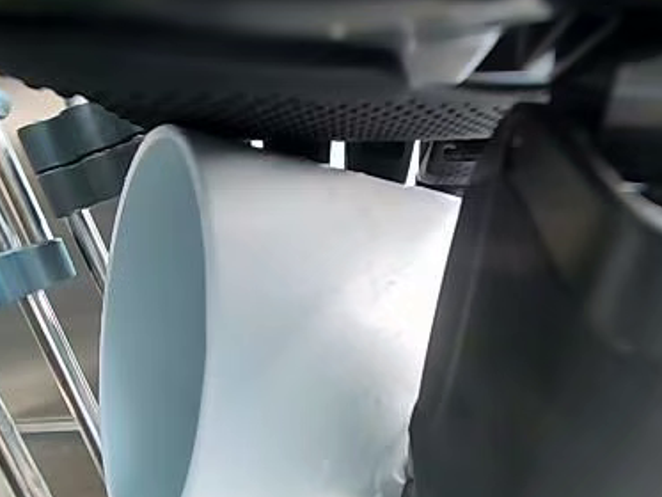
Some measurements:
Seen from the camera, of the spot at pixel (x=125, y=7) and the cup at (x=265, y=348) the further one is the cup at (x=265, y=348).
